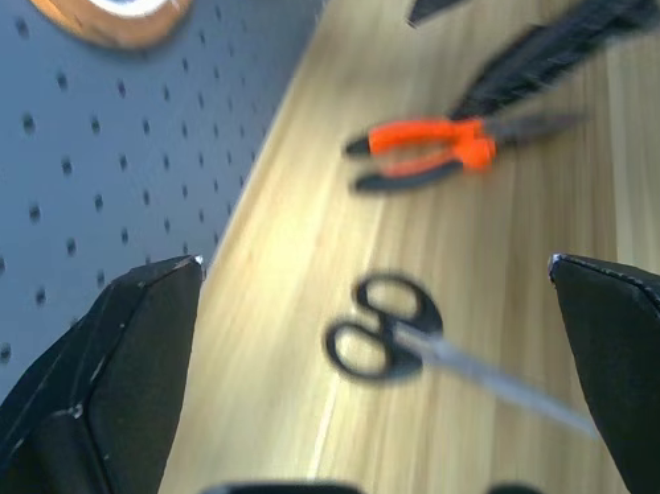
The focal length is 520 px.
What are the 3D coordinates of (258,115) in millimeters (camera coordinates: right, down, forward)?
(-50, -93, 368)

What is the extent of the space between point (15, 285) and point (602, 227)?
295mm

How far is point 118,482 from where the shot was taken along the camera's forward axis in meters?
0.069

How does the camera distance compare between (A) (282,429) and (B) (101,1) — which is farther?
(A) (282,429)

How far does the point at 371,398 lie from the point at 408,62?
10.63 inches

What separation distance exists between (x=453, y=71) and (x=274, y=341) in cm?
25.0

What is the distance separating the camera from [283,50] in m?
0.402

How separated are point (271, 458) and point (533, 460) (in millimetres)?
122

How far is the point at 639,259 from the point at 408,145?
15.8cm

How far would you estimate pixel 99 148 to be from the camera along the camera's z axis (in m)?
0.229

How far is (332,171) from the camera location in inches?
13.91

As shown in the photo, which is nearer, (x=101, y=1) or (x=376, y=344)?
(x=101, y=1)

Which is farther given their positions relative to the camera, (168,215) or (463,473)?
(168,215)

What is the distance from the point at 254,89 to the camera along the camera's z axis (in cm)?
36.2

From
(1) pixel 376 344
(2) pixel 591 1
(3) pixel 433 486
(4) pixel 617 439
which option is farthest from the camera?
(1) pixel 376 344

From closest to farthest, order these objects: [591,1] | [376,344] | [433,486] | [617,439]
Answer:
[617,439] < [591,1] < [433,486] < [376,344]

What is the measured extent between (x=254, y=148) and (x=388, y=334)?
0.549 ft

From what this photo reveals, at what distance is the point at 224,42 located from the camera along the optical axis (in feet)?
1.041

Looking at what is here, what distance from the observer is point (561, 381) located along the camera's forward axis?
25.1cm

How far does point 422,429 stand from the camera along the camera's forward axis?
25.3 centimetres

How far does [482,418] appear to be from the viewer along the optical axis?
0.250 metres

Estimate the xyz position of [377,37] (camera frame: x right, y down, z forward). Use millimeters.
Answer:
(40, -177, 435)

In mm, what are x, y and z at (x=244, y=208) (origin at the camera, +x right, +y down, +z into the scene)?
(-56, -26, 345)
